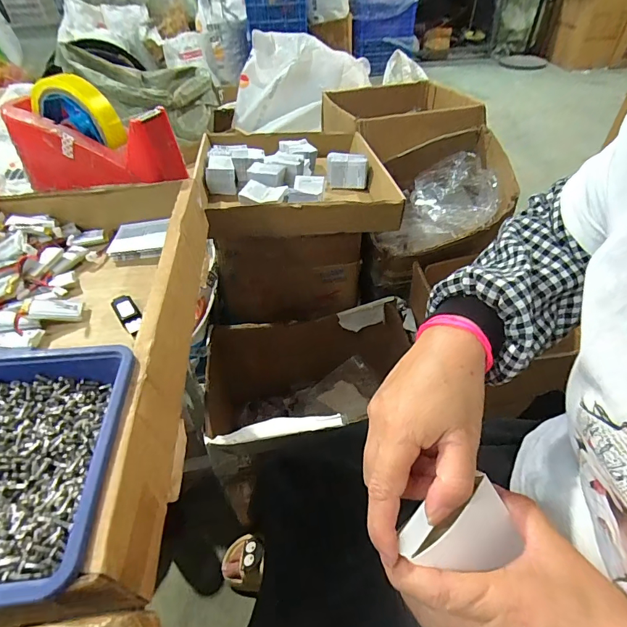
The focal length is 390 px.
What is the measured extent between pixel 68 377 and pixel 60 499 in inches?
2.75

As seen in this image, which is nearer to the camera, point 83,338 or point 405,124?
point 83,338

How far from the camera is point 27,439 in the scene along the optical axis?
207mm

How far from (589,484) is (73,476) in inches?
10.85

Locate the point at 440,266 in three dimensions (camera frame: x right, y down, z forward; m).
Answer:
(0.254, -0.093, 0.787)

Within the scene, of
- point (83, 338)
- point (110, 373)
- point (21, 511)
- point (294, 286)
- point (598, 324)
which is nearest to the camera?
point (21, 511)

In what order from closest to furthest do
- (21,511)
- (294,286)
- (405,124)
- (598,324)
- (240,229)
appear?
(21,511)
(598,324)
(240,229)
(294,286)
(405,124)

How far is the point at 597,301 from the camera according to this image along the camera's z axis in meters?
0.21

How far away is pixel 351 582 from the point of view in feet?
1.28

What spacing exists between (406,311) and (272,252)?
0.32 m

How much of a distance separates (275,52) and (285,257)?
871 mm

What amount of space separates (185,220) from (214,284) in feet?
1.60

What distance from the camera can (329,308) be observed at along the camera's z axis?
919mm

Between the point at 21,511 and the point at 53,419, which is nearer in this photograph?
the point at 21,511

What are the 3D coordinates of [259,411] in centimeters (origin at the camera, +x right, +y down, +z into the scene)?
(-13.9, 25.1, 101.0)

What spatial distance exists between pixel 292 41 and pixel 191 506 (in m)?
1.32

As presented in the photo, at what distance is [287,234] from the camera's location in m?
0.68

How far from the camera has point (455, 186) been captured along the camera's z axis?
34.36 inches

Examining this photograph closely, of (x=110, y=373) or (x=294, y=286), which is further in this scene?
(x=294, y=286)

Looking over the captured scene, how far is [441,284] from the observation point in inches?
11.80

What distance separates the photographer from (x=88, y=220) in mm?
407

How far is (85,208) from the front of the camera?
39.6cm

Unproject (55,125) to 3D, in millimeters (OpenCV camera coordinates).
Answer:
(-262, -191, 400)
